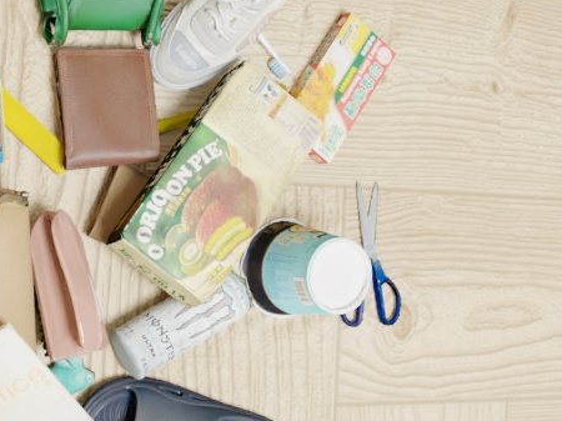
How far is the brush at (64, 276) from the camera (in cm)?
112.7
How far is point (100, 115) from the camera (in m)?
1.146
